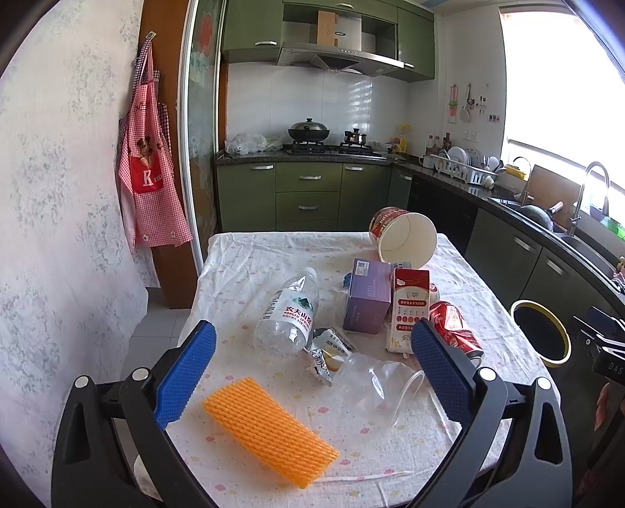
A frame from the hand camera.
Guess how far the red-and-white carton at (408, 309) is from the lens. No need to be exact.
~12 inches.
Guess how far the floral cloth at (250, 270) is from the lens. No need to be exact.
~18 inches.
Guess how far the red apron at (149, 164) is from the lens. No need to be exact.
~31 inches.
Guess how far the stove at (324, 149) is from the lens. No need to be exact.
~67 inches.
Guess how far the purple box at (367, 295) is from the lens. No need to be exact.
~12 inches.
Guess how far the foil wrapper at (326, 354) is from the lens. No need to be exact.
~11 inches.
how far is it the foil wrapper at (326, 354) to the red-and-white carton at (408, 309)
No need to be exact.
~5 inches.
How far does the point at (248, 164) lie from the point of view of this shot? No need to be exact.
~58 inches.
